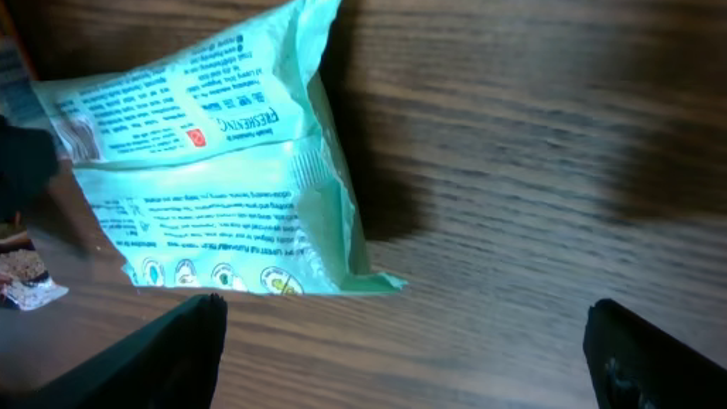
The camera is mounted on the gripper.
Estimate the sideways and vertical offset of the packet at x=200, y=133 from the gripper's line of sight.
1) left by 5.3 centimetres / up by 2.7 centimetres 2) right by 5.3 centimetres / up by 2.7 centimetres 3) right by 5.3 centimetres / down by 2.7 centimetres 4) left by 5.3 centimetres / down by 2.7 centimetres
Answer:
1
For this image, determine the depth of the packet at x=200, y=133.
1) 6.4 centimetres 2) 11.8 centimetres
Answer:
2
